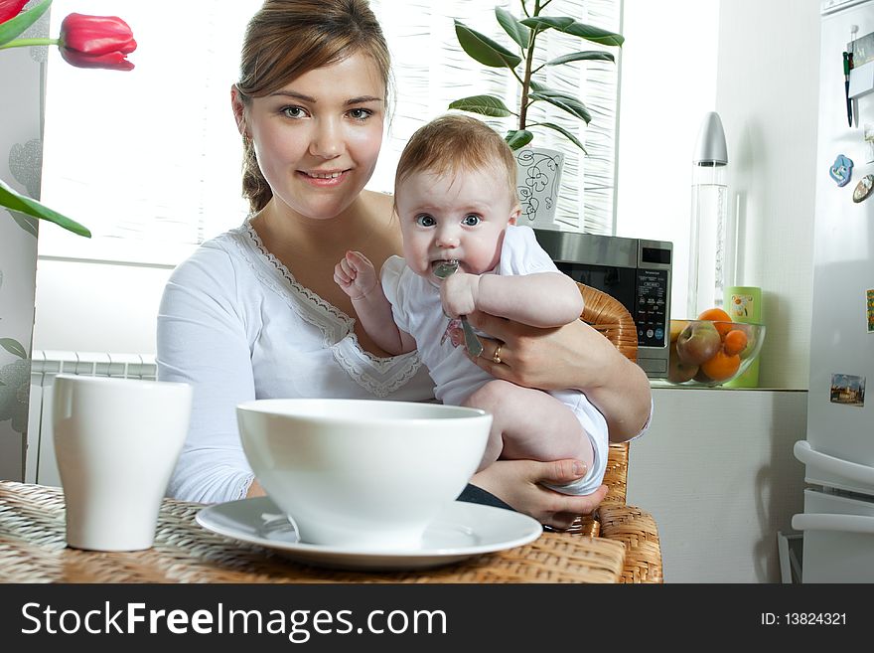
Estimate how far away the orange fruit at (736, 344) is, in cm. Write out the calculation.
Edges: (735, 329), (735, 355)
Physical span: about 7.3 cm
Span in the image = 355 - 329 = 26 px
Focal length: about 870 px
Distance = focal length * physical span / span in the image = 870 * 7.3 / 26 = 244.3 cm
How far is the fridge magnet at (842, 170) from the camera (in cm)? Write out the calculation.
Edges: (841, 154), (841, 187)
Physical span: about 8.7 cm
Span in the image = 187 - 154 = 33 px
Distance = focal length * physical span / span in the image = 870 * 8.7 / 33 = 229.4 cm
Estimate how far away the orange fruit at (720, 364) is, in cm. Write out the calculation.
Edges: (708, 380), (739, 354)
Physical span: about 11.3 cm
Span in the image = sqrt((739 - 708)^2 + (380 - 354)^2) = 40 px
Distance = focal length * physical span / span in the image = 870 * 11.3 / 40 = 245.8 cm
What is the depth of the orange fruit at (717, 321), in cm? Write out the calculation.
Edges: (705, 310), (731, 330)
Physical span: about 9.7 cm
Span in the image = sqrt((731 - 705)^2 + (330 - 310)^2) = 33 px
Distance = focal length * physical span / span in the image = 870 * 9.7 / 33 = 255.7 cm
